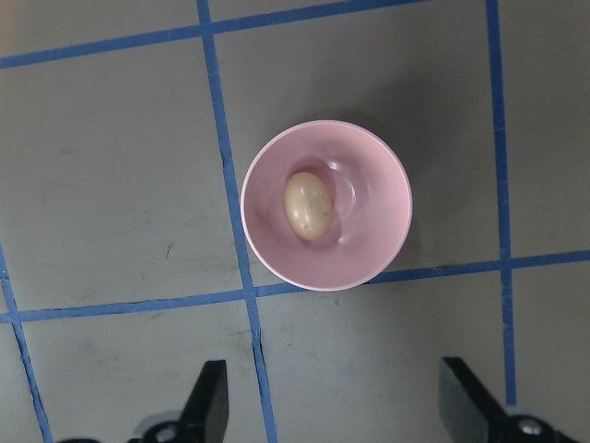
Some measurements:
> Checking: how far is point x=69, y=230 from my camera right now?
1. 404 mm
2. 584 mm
1
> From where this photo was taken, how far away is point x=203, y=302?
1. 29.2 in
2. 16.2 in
2
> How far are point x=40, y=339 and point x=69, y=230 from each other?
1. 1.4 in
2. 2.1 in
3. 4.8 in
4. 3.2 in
3
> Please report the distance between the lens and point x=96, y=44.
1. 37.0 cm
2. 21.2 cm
1
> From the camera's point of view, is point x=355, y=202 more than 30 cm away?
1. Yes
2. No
1
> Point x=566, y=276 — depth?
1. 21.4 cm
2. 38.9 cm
2
